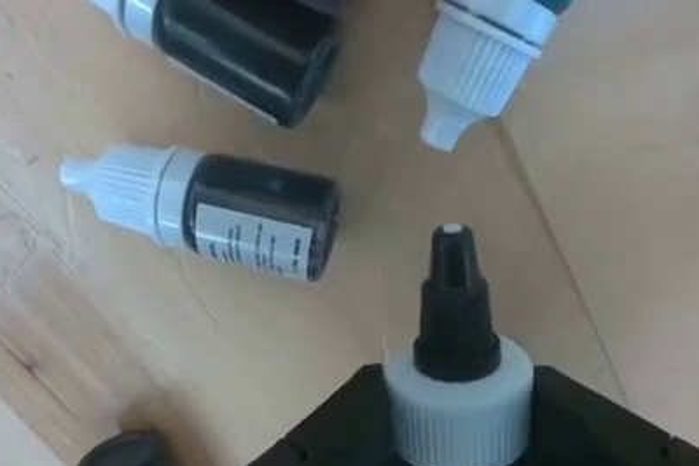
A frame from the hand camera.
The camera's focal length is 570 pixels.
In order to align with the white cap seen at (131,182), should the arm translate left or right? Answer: Left
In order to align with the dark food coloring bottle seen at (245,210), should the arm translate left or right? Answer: Left
